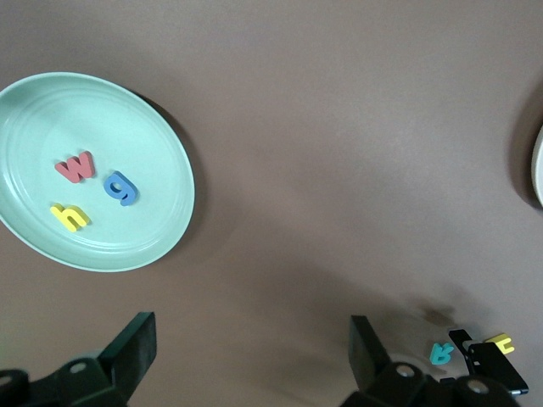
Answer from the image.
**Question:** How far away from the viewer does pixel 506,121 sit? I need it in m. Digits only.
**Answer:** 0.330

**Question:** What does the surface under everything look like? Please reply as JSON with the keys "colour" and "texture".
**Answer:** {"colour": "greyish brown", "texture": "smooth"}

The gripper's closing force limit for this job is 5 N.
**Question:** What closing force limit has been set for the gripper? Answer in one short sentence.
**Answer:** The gripper's closing force limit is 5 N.

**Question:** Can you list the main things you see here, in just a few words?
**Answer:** Plate, colourful letters, black gripper parts

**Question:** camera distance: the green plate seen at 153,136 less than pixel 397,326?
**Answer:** yes

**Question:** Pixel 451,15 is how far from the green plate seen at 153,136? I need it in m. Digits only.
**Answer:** 0.292

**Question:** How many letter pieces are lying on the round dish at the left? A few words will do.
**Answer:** Three letter pieces

